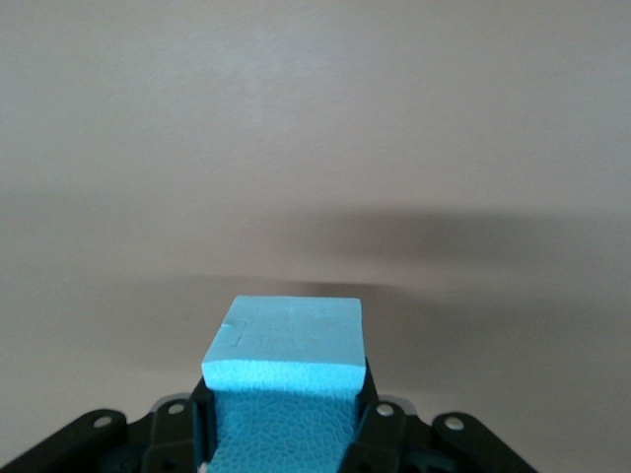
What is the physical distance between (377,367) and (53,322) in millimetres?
237

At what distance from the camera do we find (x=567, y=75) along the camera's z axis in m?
0.209

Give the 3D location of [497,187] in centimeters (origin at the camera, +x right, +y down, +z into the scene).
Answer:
(10.7, -3.0, 22.6)

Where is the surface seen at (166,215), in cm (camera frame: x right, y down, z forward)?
(-10.0, -1.5, 25.1)

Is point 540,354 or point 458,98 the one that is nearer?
point 458,98

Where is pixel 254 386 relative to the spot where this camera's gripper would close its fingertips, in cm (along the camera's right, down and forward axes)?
(-1.1, -0.9, -3.5)

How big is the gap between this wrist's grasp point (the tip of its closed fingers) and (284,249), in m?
0.100

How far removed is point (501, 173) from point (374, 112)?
83 millimetres

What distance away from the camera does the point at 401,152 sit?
0.227m

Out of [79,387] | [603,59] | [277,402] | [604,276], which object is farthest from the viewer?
[79,387]

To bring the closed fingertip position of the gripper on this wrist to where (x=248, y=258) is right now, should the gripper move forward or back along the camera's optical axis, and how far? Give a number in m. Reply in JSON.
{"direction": "forward", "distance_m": 0.088}

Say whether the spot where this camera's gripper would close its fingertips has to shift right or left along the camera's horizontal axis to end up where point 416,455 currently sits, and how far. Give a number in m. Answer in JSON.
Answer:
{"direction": "right", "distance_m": 0.038}

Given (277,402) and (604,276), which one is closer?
(277,402)

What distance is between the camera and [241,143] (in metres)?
0.236

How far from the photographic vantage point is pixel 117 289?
0.874ft

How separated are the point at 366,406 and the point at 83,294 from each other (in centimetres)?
23.6

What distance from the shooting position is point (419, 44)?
0.701 ft

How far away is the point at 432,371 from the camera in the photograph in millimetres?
256

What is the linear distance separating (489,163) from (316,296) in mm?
134

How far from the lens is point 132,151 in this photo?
0.799 feet

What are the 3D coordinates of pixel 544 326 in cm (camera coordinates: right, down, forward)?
(14.5, 5.7, 24.2)

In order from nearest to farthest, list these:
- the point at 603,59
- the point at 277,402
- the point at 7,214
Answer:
the point at 277,402, the point at 603,59, the point at 7,214

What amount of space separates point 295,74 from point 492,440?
0.204 meters

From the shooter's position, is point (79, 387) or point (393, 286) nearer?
point (393, 286)

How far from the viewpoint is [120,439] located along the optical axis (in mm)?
107

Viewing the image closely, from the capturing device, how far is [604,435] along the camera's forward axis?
0.835 ft

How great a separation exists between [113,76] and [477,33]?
217mm
